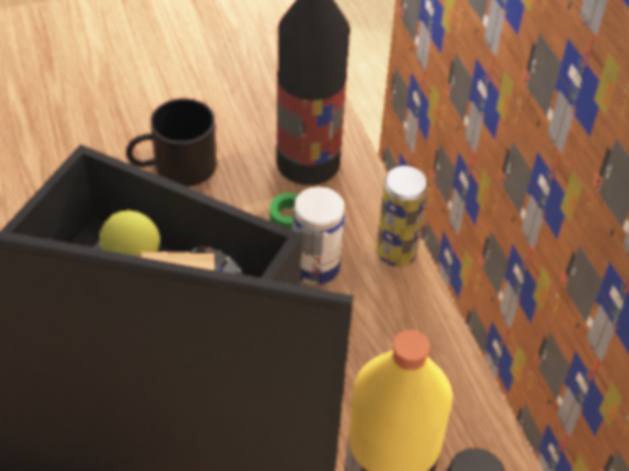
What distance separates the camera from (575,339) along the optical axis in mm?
1555

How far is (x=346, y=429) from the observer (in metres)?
1.214

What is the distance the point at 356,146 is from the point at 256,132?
0.140 m

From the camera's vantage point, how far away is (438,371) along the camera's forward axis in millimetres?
961

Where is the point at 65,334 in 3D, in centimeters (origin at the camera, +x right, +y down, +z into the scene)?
(-19.1, 7.6, 84.0)

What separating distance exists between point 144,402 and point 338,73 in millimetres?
552

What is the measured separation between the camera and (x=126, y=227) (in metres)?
1.223

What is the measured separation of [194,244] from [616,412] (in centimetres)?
62.4

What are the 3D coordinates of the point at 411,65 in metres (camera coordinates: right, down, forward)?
(0.172, -0.303, 1.922)

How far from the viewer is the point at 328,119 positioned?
1.355 meters

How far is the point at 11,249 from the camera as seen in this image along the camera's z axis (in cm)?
76.8

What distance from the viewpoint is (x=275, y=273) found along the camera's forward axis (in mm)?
1197

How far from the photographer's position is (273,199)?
140.0cm

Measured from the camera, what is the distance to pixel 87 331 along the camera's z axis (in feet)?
2.724

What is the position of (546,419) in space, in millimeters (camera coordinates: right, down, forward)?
(366, 290, 1723)
